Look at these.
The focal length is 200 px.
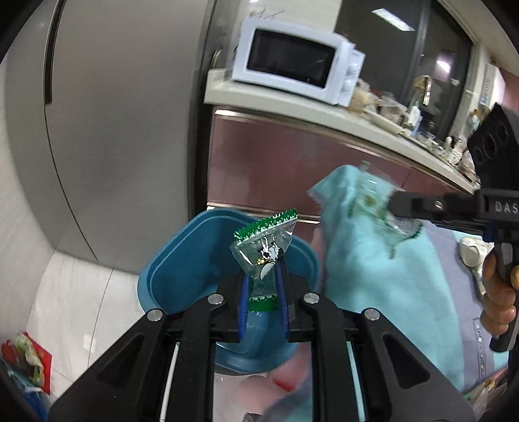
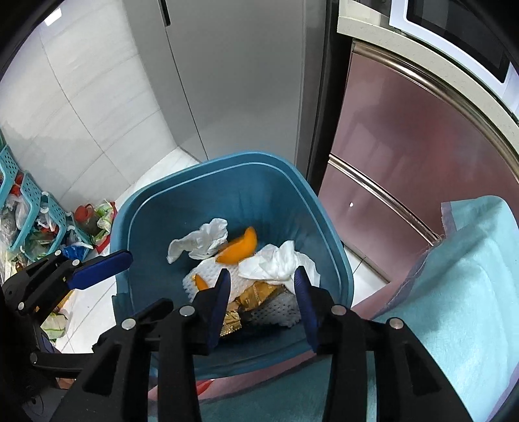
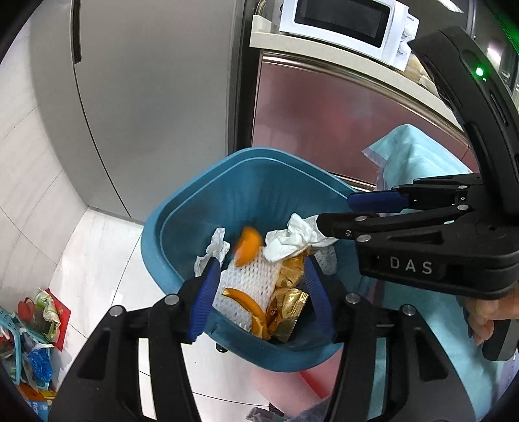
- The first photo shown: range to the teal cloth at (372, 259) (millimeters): 220
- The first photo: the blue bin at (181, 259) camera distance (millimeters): 269
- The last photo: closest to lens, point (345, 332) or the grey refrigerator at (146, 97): point (345, 332)
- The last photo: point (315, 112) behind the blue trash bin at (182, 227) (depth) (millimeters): 263
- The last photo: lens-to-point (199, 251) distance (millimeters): 246
